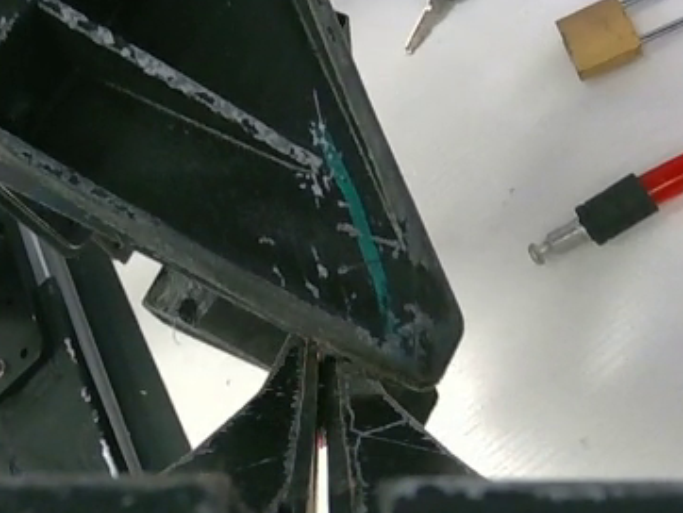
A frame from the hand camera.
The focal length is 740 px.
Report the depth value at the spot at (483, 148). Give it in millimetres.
323

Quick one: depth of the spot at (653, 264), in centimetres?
27.2

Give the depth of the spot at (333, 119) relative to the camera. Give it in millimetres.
114

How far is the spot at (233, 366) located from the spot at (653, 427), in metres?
0.188

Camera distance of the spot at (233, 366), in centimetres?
35.4

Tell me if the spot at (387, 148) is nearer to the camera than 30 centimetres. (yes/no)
Yes

